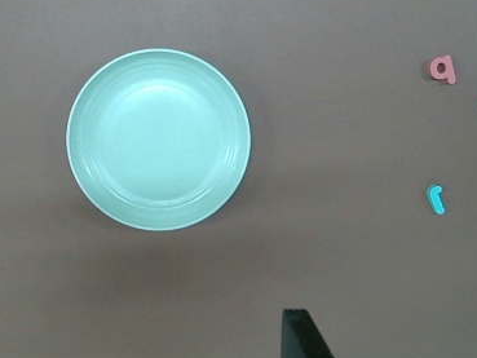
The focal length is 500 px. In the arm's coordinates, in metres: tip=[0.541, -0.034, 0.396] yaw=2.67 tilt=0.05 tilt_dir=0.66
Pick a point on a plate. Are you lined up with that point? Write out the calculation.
Plate: pixel (158, 141)
Going straight down, the gripper lands at: (165, 139)
Error right in the picture ≈ -0.007 m
Error up in the picture ≈ -0.001 m
Picture right, in the arm's axes = (cos(yaw), sin(yaw)) = (cos(2.67), sin(2.67)) = (-0.891, 0.454)
Picture up, in the arm's axes = (-sin(yaw), cos(yaw)) = (-0.454, -0.891)
Move = error right * picture right + error up * picture up = -0.007 * (-0.891, 0.454) + (-0.001) * (-0.454, -0.891) = (0.007, -0.002) m
Goal = tip + move = (0.541, -0.034) + (0.007, -0.002) = (0.548, -0.036) m
Distance to move = sqrt(0.007^2 + (-0.002)^2) = 0.007 m
Lined up (within 0.02 m)? 0.007 < 0.02, so yes
